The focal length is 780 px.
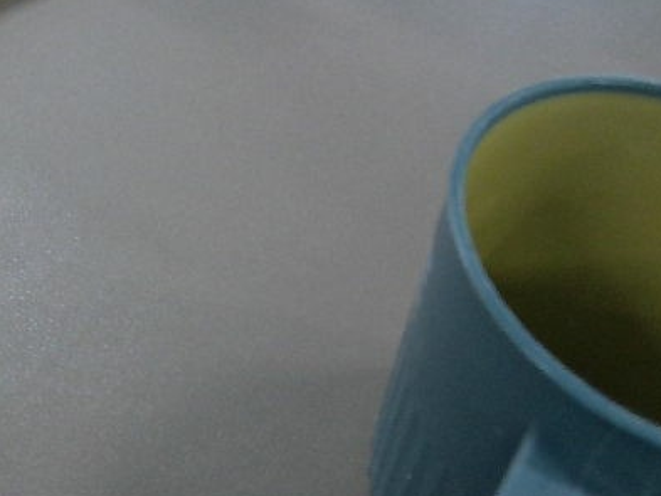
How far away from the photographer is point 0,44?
0.931 feet

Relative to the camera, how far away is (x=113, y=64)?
285 millimetres

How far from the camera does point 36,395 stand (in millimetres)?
195

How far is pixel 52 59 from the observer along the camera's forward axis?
11.10 inches

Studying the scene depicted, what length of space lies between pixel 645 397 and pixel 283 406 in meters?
0.090

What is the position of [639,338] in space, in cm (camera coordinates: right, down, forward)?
(7.4, 2.2, 18.7)

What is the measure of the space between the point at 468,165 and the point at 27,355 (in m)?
0.126

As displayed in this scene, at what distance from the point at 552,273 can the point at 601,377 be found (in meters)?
0.032

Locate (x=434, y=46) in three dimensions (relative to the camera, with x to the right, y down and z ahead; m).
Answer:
(0.043, -0.084, 0.322)

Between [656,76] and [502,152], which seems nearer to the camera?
[502,152]

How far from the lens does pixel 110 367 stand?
20.3 cm

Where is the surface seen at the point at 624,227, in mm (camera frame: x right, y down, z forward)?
(67, -5, 177)

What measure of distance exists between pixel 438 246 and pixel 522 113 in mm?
37

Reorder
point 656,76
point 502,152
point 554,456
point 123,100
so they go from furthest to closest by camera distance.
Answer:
point 656,76 → point 123,100 → point 502,152 → point 554,456

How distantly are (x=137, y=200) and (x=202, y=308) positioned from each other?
0.151ft

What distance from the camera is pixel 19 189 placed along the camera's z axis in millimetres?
239

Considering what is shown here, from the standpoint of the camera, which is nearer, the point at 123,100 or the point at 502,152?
the point at 502,152

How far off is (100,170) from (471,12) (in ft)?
0.604

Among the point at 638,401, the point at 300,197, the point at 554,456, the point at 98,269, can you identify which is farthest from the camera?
the point at 300,197

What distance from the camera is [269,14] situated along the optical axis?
0.321 meters

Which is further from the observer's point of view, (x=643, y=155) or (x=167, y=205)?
(x=167, y=205)

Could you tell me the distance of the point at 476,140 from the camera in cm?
14.5

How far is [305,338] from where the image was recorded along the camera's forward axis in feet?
0.711
